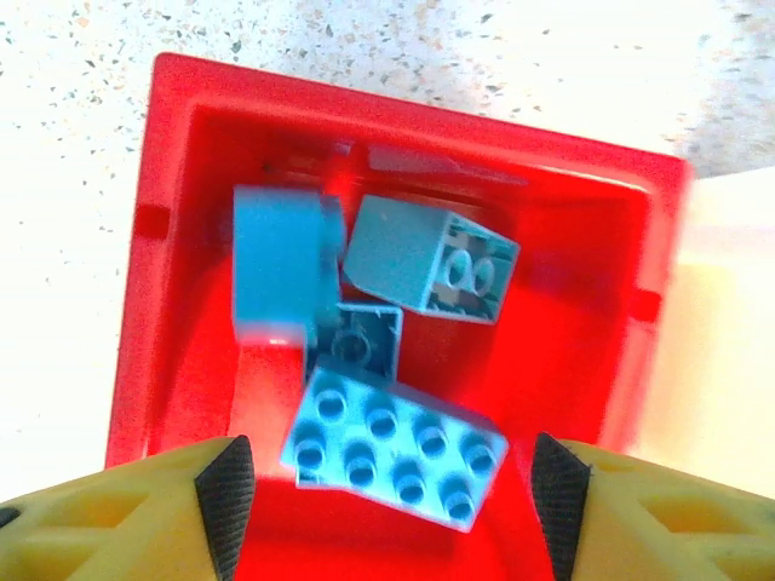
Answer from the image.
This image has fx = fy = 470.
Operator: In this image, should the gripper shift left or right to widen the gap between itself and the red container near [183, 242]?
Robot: right
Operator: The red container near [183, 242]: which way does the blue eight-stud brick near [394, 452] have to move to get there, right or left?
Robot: left
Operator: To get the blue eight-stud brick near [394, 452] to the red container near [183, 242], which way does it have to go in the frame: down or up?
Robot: up
